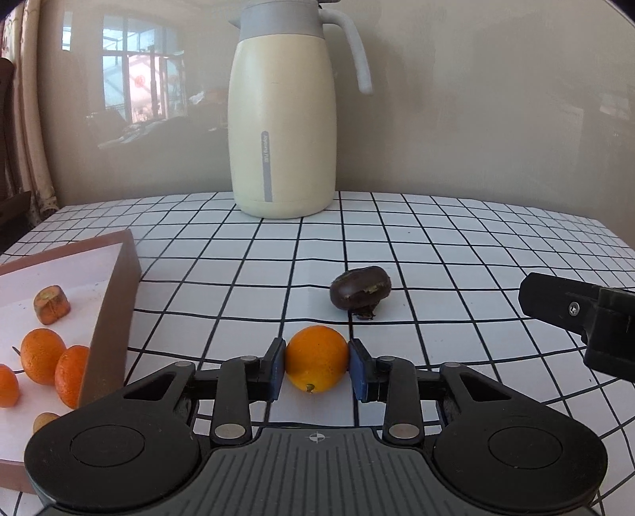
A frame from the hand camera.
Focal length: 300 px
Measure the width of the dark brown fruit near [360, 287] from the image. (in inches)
1.2 inches
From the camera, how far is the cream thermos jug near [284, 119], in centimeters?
27.2 centimeters
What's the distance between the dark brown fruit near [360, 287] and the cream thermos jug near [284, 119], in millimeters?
196 millimeters
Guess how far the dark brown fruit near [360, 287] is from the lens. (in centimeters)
18.6 centimeters
